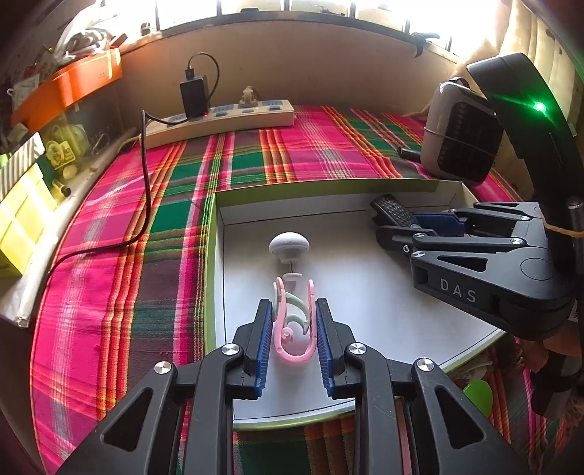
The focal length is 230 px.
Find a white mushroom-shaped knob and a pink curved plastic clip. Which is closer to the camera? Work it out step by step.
White mushroom-shaped knob: pixel (288, 246), depth ≈ 13.9 cm
Pink curved plastic clip: pixel (283, 334), depth ≈ 10.8 cm
Comparison: 10.8 < 13.9
Closer to the camera: pink curved plastic clip
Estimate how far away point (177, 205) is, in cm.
19.4
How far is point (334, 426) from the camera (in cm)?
9.4
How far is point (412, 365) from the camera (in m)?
0.066
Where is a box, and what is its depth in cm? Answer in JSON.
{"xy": [365, 284], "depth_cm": 14.7}
